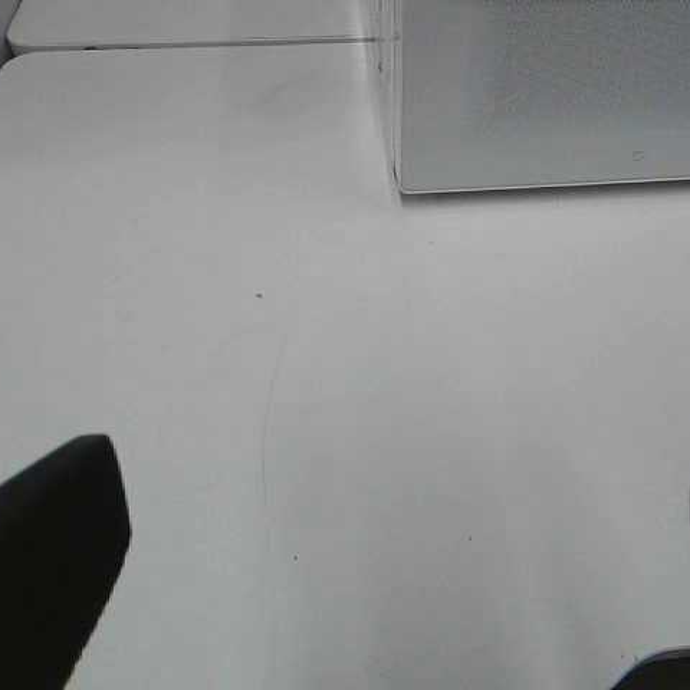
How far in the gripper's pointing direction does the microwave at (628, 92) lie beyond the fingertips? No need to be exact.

0.40 m from the fingertips.

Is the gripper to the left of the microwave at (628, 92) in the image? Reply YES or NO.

YES.

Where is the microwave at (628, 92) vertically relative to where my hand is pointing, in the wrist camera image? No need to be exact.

0.04 m up.

